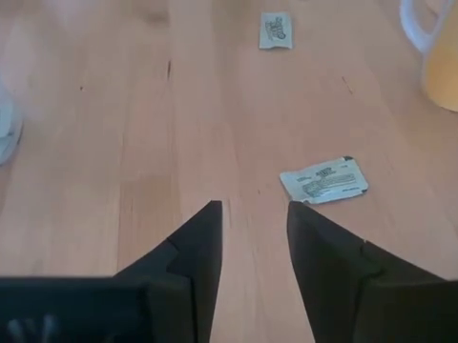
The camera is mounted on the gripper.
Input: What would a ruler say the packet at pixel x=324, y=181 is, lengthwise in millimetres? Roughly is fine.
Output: about 60 millimeters
